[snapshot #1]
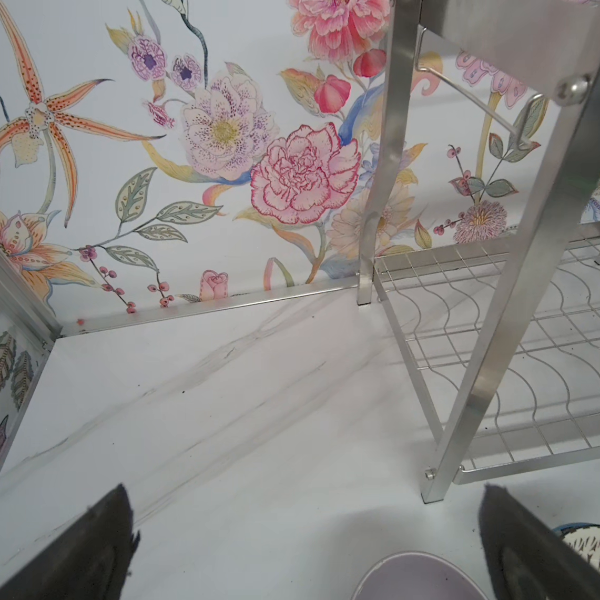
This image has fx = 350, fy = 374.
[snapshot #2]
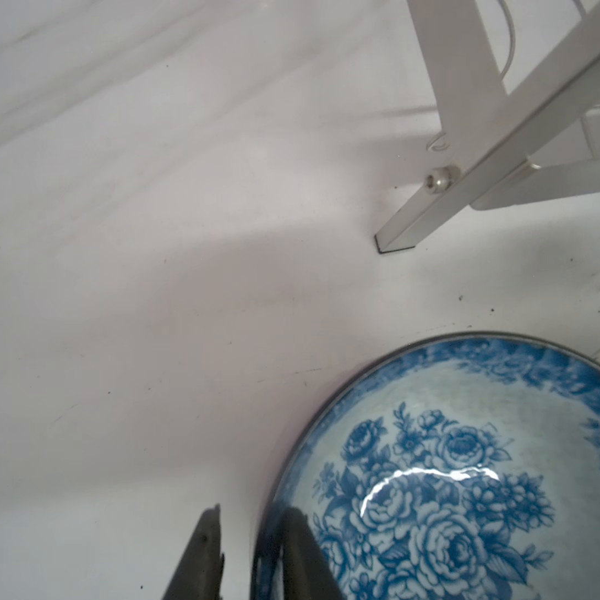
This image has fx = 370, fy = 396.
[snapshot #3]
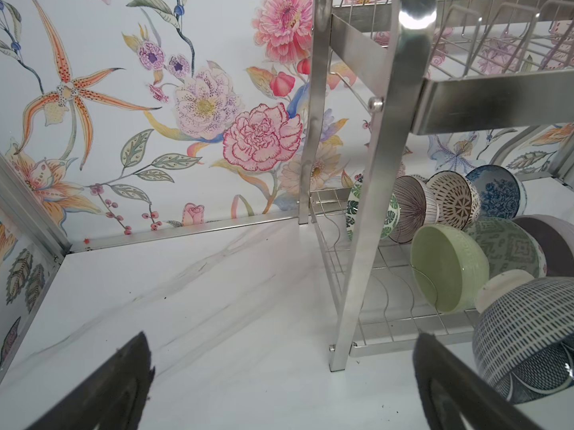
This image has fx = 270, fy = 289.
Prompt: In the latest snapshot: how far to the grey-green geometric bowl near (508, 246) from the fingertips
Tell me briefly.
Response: The gap is 42.6 centimeters.

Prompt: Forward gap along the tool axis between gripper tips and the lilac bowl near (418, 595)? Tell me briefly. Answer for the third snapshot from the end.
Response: About 9.8 centimeters.

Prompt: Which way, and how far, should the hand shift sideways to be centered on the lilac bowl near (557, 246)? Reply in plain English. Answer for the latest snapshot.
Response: Roughly 36.8 centimeters to the right for the lilac bowl near (557, 246).

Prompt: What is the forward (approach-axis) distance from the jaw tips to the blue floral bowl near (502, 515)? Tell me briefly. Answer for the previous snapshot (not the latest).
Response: 1.5 centimeters.

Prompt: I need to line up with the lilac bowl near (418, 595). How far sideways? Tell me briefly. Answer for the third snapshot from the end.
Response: About 9.4 centimeters to the right.

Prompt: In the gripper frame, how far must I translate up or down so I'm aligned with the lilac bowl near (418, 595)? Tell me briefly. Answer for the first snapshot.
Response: Go 24.1 centimeters down.

